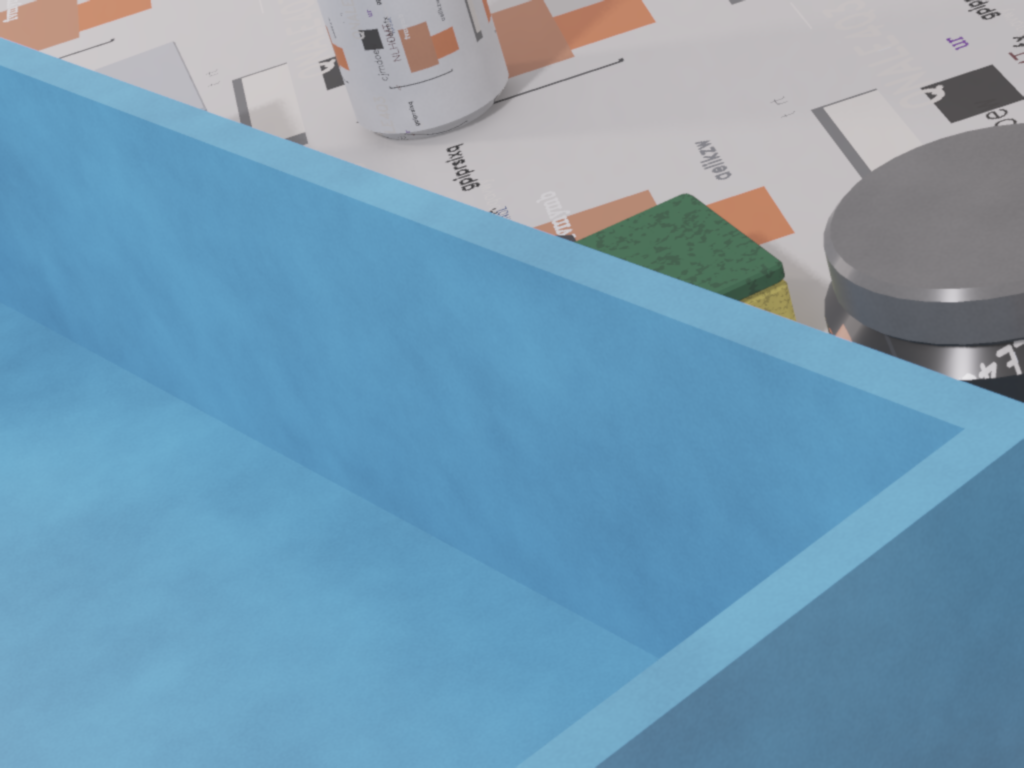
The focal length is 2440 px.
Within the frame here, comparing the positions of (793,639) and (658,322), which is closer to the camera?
(793,639)

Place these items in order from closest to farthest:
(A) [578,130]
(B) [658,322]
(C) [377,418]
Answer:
(B) [658,322] < (C) [377,418] < (A) [578,130]

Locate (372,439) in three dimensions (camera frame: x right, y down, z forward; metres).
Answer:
(-0.040, 0.016, 0.694)

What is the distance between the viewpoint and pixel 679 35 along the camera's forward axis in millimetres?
951

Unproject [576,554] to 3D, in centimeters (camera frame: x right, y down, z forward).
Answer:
(1.7, 4.4, 62.8)

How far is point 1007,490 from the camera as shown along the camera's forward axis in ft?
1.501

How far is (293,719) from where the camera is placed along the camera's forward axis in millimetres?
641

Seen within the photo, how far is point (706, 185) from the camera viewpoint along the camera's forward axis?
839 mm

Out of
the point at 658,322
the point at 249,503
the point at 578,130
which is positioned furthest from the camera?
the point at 578,130

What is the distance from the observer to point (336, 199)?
2.066ft

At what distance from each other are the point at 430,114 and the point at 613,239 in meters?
0.185

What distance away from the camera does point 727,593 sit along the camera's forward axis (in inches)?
22.59

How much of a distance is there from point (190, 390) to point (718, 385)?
0.996 ft

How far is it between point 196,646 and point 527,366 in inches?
5.85

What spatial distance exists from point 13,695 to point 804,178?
318mm

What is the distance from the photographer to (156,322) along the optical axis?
0.784m

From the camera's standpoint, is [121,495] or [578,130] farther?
[578,130]

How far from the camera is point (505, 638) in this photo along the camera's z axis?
64.6 cm

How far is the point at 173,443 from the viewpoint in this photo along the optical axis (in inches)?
30.74

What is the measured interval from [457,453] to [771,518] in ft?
0.443

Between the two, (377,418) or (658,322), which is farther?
(377,418)

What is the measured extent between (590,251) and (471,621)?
5.34 inches

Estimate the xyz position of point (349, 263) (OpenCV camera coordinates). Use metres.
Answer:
(-0.043, -0.032, 0.644)
